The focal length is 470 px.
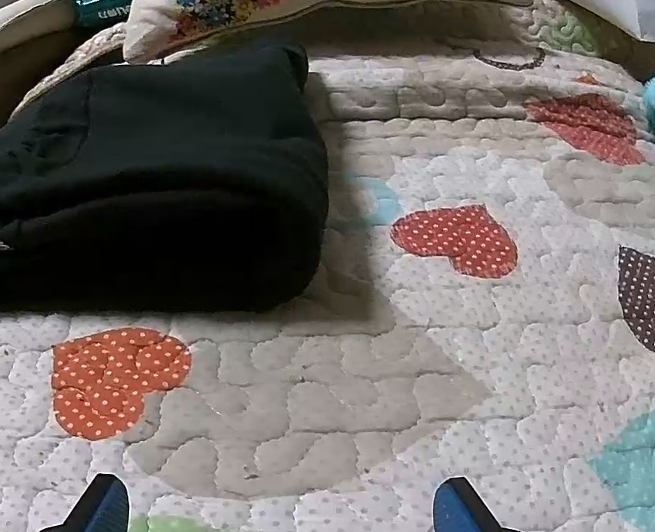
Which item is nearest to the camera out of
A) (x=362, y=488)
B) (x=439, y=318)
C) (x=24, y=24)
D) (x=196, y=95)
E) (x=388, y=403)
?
(x=362, y=488)

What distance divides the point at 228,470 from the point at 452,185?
19.8cm

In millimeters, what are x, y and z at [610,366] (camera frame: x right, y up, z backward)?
(124, -37, -174)

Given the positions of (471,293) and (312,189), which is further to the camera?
(471,293)

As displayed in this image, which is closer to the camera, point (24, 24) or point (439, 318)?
point (439, 318)

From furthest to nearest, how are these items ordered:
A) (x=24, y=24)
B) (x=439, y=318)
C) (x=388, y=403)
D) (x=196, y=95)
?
1. (x=24, y=24)
2. (x=196, y=95)
3. (x=439, y=318)
4. (x=388, y=403)

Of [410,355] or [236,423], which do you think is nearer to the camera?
[236,423]

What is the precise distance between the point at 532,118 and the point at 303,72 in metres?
0.17

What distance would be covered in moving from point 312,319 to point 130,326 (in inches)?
3.06

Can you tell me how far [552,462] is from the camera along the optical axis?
5.63 inches

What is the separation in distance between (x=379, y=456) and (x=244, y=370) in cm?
6.1

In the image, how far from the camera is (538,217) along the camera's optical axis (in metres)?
0.25

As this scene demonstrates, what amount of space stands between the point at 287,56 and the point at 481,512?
241 millimetres

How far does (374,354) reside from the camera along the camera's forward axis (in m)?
0.18

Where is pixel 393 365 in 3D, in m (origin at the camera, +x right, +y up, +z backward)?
(0.025, -0.038, -0.176)

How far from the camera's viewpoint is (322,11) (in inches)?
17.00

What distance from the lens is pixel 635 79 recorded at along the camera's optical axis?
426 mm

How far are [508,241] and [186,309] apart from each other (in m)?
0.16

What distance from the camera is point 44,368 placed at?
16.7cm

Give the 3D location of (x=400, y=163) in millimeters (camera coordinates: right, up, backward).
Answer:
(45, 63, -280)

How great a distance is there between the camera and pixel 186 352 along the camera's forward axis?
0.583ft

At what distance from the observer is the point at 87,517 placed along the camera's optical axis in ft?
0.26

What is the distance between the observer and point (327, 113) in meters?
0.31
